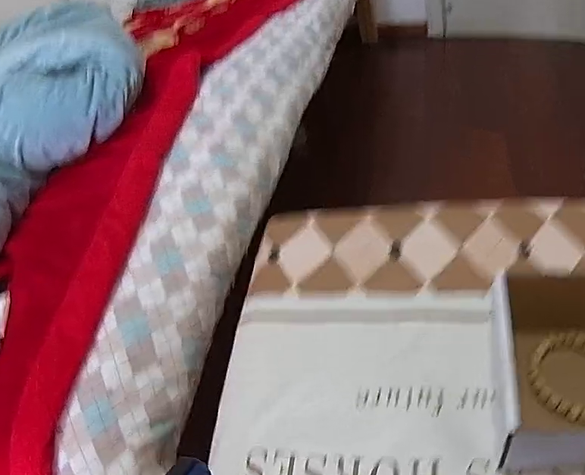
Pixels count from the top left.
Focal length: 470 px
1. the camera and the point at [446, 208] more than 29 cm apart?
yes
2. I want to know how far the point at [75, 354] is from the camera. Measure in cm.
39.3 cm
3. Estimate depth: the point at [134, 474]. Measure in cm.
34.4 cm
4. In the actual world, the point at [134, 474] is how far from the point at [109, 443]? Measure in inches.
1.3 in
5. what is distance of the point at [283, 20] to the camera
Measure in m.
1.003 m
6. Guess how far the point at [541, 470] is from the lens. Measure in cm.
24.9 cm
